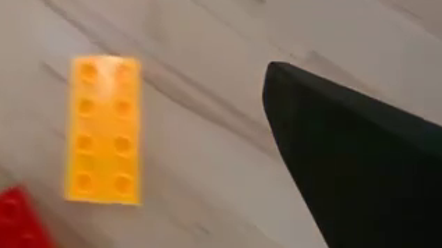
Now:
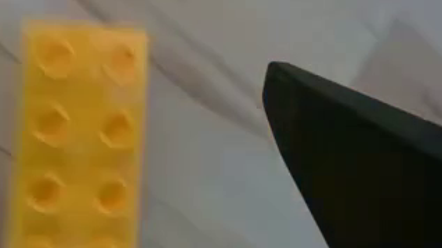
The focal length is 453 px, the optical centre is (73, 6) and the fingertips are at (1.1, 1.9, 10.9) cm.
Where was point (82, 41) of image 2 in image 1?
[101, 62]
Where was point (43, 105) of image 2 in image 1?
[82, 103]
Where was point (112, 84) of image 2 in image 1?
[119, 85]
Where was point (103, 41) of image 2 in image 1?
[113, 62]
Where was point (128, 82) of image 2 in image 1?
[128, 83]
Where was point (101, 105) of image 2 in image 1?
[114, 100]
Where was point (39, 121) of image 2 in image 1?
[80, 114]
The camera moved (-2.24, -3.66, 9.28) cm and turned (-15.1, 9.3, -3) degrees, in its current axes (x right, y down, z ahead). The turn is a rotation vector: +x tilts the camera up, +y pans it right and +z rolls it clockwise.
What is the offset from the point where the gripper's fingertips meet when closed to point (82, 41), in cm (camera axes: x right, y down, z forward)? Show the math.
In image 1: (101, 62)
Lens distortion: small
Without the rotation = (101, 62) rotated by (15.1, -9.3, 3) degrees = (27, -59)
Shift in y = -59 - 41 = -100 px
Pixels from centre = -59 - 6 = -65 px
Depth = (focal length * move down - pixels from centre * move ahead) / shift = (453 * (-3.66) - (-65) * 9.28) / (-100) = (-1657.98 - (-603.2)) / (-100) = -1054.78 / (-100) = 10.5 cm
Right of the camera = (x - centre x) * depth / focal length = (82 - 73) * 10.5 / 453 = 0.2 cm
Down from the camera = (y - centre y) * depth / focal length = (41 - 6) * 10.5 / 453 = 0.8 cm
From the fingertips = (right, down, depth) - fingertips = (0.2, 0.8, 10.5) - (1.1, 1.9, 10.9) = (-0.9, -1.1, -0.4) cm
Between the fingers? maybe
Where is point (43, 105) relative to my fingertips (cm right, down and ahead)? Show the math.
In image 1: (82, 103)
Lens distortion: small
Without the rotation = (82, 103) rotated by (15.1, -9.3, 3) degrees = (6, -19)
Shift in y = -19 - 105 = -124 px
Pixels from centre = -19 - 6 = -25 px
Depth = (focal length * move down - pixels from centre * move ahead) / shift = (453 * (-3.66) - (-25) * 9.28) / (-124) = (-1657.98 - (-232)) / (-124) = -1425.98 / (-124) = 11.5 cm
Right of the camera = (x - centre x) * depth / focal length = (43 - 73) * 11.5 / 453 = -0.8 cm
Down from the camera = (y - centre y) * depth / focal length = (105 - 6) * 11.5 / 453 = 2.5 cm
From the fingertips = (right, down, depth) - fingertips = (-0.8, 2.5, 11.5) - (1.1, 1.9, 10.9) = (-1.9, 0.6, 0.6) cm
Between the fingers? yes
